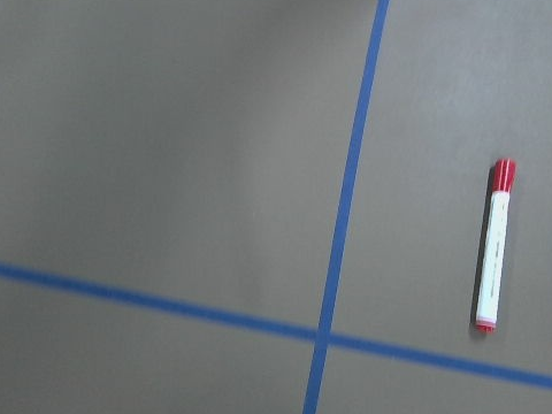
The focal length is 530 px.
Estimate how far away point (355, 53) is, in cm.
47.3
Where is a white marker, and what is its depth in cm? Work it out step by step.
Position in the image: (485, 317)
Edges: (484, 331), (506, 159)
Size in the image = sqrt((506 - 484)^2 + (331 - 159)^2) = 173 px
Actual size: about 14.6 cm
Distance = focal length * actual size / size in the image = 530 * 14.6 / 173 = 44.7 cm
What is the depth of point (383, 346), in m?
0.419
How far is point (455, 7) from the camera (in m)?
0.490
